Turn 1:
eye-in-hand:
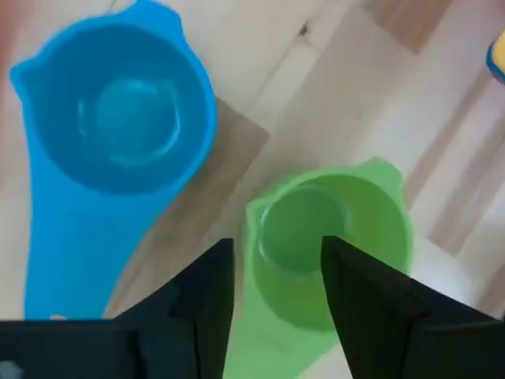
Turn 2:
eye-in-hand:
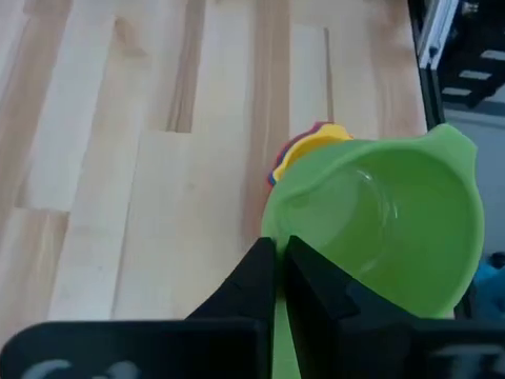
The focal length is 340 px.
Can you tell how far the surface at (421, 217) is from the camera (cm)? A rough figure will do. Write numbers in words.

Twelve centimetres

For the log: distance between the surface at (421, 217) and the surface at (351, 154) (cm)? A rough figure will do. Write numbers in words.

Five centimetres

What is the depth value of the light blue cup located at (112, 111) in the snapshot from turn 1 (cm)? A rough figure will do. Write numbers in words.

Fifteen centimetres

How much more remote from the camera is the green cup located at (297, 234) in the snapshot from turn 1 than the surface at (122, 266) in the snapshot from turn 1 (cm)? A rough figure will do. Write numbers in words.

Four centimetres

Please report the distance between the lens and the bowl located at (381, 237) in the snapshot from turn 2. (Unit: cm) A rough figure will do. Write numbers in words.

Thirteen centimetres

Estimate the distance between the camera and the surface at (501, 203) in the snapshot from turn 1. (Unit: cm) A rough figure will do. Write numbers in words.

Nineteen centimetres

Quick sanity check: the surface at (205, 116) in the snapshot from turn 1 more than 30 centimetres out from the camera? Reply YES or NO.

NO

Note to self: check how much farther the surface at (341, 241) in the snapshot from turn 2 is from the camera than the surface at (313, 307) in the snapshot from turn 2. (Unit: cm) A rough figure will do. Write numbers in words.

Seven centimetres

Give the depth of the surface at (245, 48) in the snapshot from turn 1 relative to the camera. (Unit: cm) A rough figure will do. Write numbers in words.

Fifteen centimetres

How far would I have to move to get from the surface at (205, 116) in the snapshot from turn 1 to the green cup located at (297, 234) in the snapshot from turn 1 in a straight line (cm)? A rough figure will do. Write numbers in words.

Eight centimetres

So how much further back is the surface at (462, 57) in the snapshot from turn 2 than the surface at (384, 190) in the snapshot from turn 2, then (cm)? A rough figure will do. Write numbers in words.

Thirty-four centimetres

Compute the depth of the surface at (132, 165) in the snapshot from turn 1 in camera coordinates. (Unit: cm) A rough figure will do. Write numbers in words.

Fifteen centimetres

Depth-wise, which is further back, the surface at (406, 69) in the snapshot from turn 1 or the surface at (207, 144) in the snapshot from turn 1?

The surface at (406, 69) in the snapshot from turn 1

